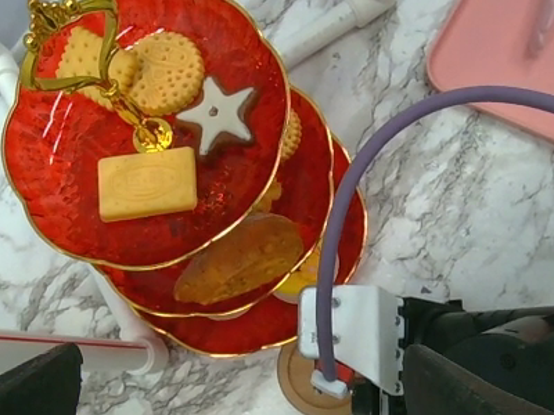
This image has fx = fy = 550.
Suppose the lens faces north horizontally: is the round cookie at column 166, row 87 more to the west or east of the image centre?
west
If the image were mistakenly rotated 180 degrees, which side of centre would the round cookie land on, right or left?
right
